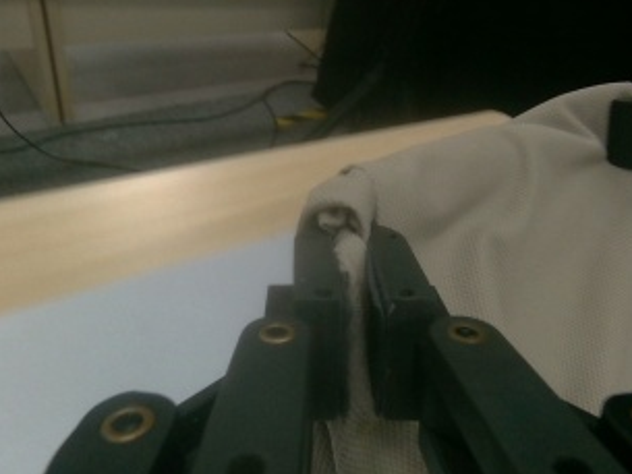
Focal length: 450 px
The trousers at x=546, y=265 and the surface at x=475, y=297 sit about 3.9 cm from each other.
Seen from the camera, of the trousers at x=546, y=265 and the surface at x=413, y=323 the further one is the trousers at x=546, y=265.
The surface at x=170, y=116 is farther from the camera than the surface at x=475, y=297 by 131.1 cm.
